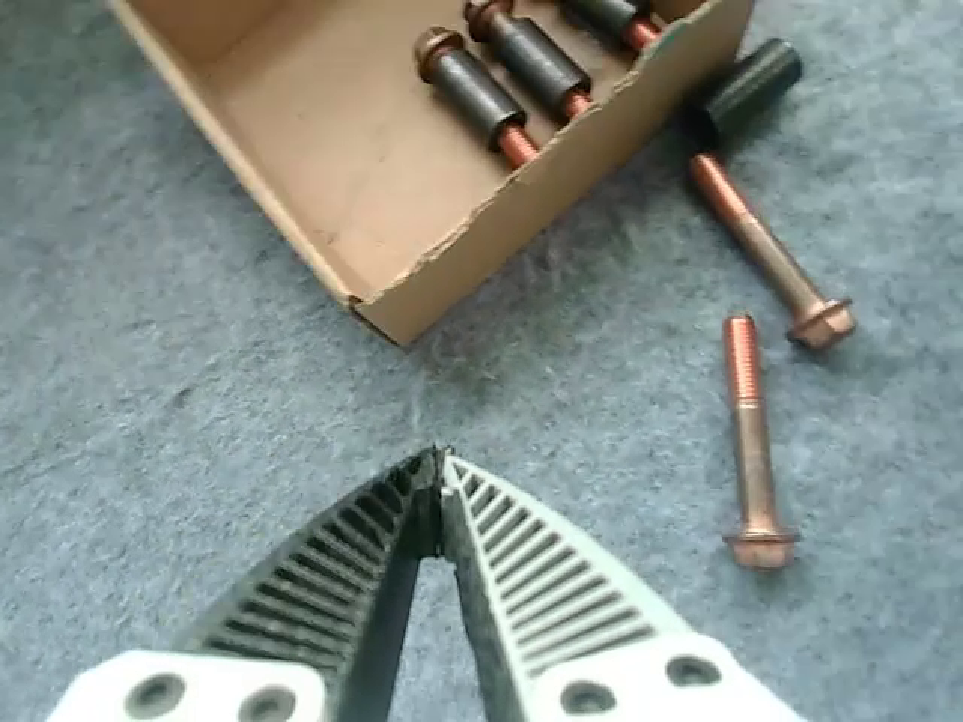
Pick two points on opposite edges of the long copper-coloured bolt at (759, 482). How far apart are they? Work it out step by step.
Actual size ≈ 6.9 cm
Edges: (758, 337), (761, 567)
Apparent size = √((761 − 758)² + (567 − 337)²) = 230 px
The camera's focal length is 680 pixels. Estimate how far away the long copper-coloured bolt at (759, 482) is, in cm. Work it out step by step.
Depth = focal length × actual size ÷ apparent size = 680 × 6.9 ÷ 230 = 20.4 cm
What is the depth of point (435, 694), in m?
0.209
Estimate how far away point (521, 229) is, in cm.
21.8
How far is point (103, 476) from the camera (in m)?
0.248
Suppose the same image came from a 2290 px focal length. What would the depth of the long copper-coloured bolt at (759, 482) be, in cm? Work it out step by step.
Depth = focal length × actual size ÷ apparent size = 2290 × 6.9 ÷ 230 = 68.7 cm
